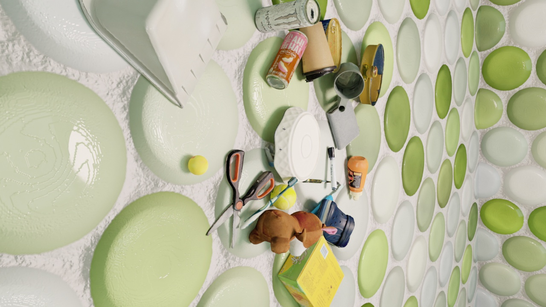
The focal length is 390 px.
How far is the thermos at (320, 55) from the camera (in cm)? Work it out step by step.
Edge pixels: (304, 27), (321, 76)
Real span parallel to the image plane ≈ 13.6 cm
Apparent span = √((321 - 304)² + (76 - 27)²) = 52 px
Depth = focal length · real span / apparent span = 390 · 13.6 / 52 = 102.0 cm
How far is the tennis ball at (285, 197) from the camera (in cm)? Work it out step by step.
Edge pixels: (283, 184), (283, 210)
Real span parallel to the image plane ≈ 6.7 cm
Apparent span = 210 - 184 = 26 px
Depth = focal length · real span / apparent span = 390 · 6.7 / 26 = 100.5 cm
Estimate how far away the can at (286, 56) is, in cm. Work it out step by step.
Edge pixels: (300, 31), (273, 87)
Real span parallel to the image plane ≈ 15.3 cm
Apparent span = √((300 - 273)² + (87 - 31)²) = 62 px
Depth = focal length · real span / apparent span = 390 · 15.3 / 62 = 96.2 cm
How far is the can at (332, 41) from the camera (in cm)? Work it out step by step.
Edge pixels: (324, 20), (336, 71)
Real span parallel to the image plane ≈ 14.9 cm
Apparent span = √((336 - 324)² + (71 - 20)²) = 52 px
Depth = focal length · real span / apparent span = 390 · 14.9 / 52 = 111.8 cm
